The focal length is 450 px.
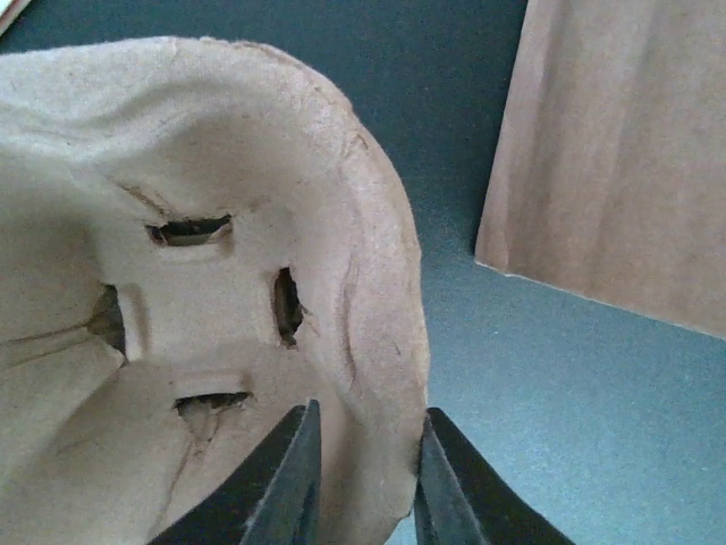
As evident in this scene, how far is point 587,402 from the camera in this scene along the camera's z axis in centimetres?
15.7

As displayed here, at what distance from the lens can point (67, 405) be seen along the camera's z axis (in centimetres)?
10.4

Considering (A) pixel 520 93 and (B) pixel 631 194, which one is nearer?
(B) pixel 631 194

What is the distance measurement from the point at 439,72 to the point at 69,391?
13.8cm

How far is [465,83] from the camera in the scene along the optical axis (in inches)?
5.67

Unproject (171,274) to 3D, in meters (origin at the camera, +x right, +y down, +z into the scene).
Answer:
(-0.050, 0.000, 0.115)

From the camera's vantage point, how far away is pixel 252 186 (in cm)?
9.9

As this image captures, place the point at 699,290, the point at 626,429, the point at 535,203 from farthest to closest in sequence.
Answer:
the point at 626,429, the point at 535,203, the point at 699,290

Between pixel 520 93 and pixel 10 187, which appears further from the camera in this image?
pixel 520 93

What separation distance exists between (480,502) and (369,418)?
0.033m

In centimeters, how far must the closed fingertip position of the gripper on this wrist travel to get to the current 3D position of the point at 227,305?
5.1

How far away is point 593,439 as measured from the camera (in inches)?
6.27

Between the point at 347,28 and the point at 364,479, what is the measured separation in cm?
13.1

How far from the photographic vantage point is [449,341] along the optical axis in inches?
6.06

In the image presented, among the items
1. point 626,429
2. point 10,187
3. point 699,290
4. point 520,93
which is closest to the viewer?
point 699,290

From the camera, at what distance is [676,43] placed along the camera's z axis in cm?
7.3

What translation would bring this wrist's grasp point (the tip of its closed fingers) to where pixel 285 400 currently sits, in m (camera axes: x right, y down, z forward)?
(-0.021, 0.000, 0.022)

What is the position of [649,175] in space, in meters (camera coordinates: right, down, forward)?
(0.048, -0.017, 0.074)

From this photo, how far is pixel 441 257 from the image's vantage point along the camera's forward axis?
151 mm

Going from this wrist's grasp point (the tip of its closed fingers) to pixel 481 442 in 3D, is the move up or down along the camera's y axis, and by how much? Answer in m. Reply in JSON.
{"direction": "down", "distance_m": 0.027}

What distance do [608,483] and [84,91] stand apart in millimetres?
193

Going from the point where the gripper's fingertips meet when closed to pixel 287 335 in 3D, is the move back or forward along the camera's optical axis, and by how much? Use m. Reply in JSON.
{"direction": "forward", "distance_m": 0.027}

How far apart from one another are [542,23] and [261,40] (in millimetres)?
87

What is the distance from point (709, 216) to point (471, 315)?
9.5cm

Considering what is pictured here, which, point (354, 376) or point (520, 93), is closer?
point (354, 376)

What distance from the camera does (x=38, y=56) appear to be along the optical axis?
0.226ft

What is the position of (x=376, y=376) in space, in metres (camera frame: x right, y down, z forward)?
(0.002, 0.018, 0.082)
